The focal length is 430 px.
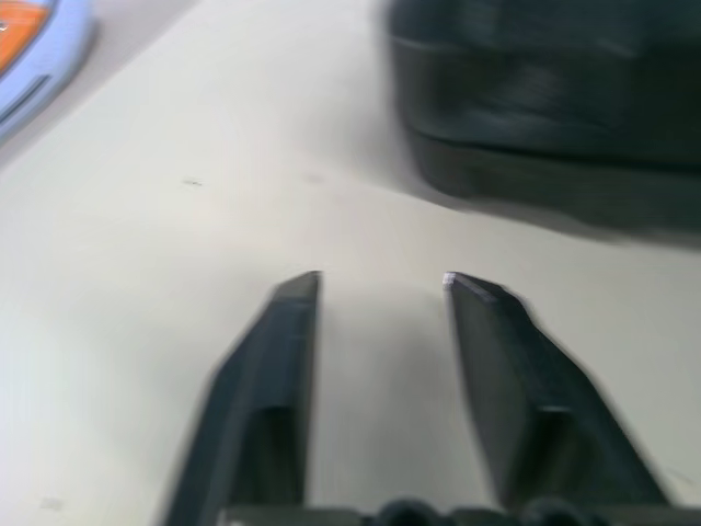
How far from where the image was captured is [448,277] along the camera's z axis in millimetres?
110

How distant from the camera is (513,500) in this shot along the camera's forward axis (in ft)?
0.245

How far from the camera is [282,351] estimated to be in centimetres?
6.8

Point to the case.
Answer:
(549,110)

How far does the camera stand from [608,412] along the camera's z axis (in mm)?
66
